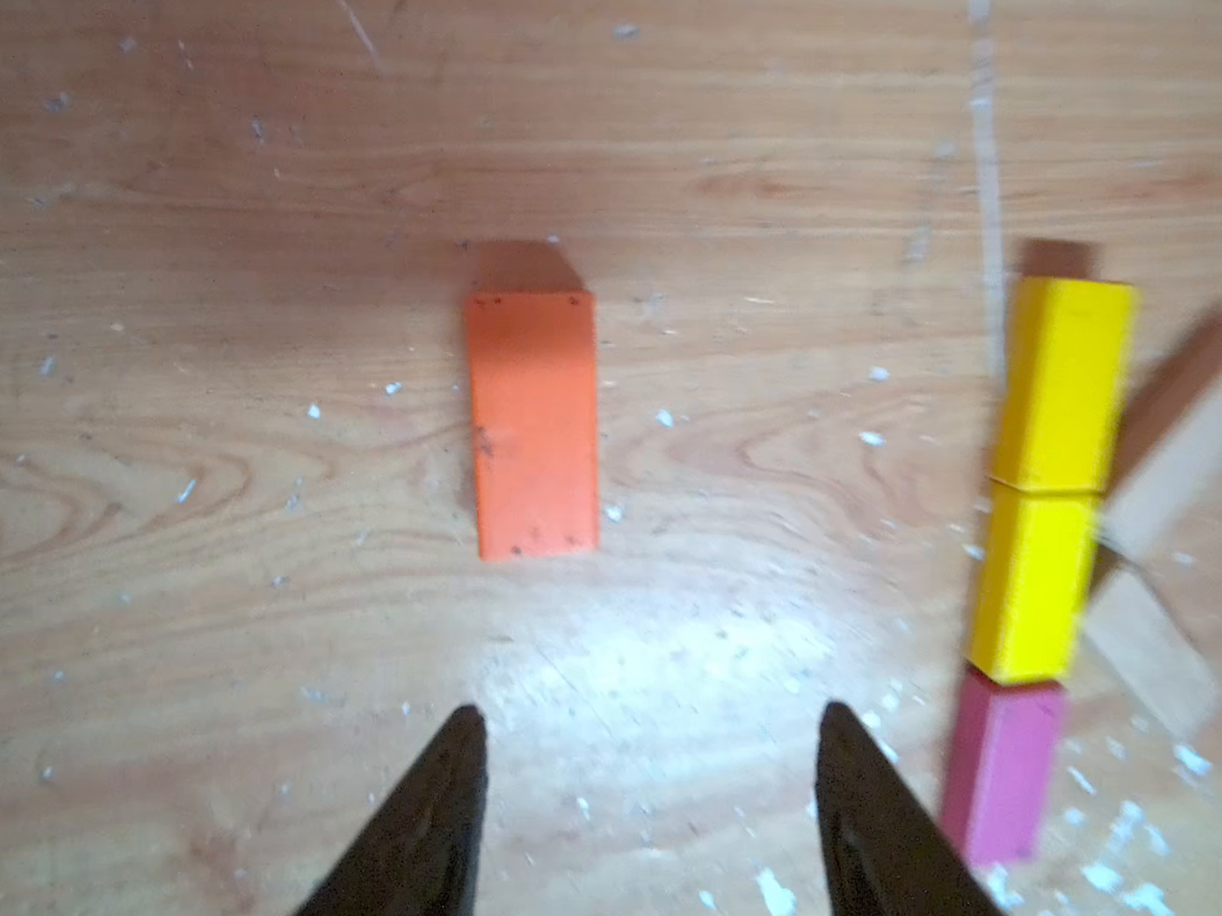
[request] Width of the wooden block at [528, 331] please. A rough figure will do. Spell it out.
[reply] One inch.
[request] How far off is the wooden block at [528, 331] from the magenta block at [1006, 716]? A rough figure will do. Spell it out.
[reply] Eight inches.
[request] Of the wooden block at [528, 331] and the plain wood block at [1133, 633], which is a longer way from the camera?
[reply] The plain wood block.
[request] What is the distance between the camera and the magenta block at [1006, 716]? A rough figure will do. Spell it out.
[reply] Eight inches.
